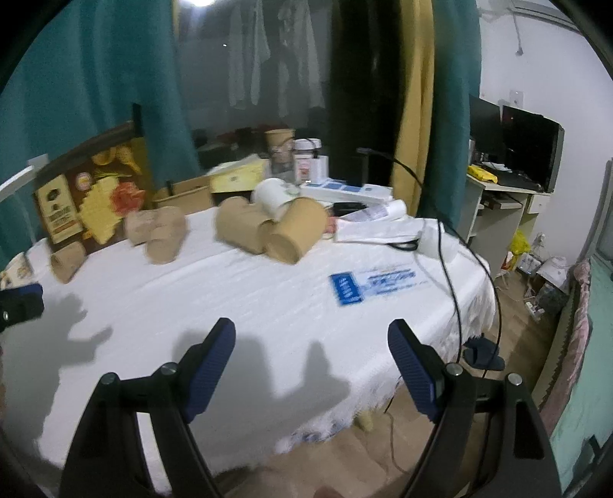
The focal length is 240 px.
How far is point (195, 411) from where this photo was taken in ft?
0.202

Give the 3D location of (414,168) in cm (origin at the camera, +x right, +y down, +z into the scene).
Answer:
(40.1, -33.9, 79.4)

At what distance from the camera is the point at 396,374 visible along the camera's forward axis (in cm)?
21.9

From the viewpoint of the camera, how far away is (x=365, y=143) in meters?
0.951

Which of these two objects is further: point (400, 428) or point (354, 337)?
point (400, 428)

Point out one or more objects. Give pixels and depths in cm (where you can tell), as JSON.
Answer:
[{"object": "blue card", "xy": [372, 285], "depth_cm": 27.8}, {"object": "cracker box", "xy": [88, 207]}, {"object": "desk", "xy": [506, 199], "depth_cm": 81.8}]

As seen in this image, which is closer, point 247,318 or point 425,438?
point 247,318

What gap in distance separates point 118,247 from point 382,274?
0.539 m

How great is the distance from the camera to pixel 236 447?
141mm

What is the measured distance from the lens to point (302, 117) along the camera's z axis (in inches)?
41.08

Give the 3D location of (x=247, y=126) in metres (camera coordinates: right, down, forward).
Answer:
(-0.251, -0.521, 0.818)

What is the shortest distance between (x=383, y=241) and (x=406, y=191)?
24.04 inches

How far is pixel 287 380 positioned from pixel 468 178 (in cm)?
97.5

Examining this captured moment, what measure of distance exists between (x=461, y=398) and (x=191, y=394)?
8.9 centimetres

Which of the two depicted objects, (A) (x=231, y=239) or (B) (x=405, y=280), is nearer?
(B) (x=405, y=280)

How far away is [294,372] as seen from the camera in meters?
0.196

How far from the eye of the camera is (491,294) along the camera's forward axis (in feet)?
0.972

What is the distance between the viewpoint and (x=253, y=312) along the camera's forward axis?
0.256m
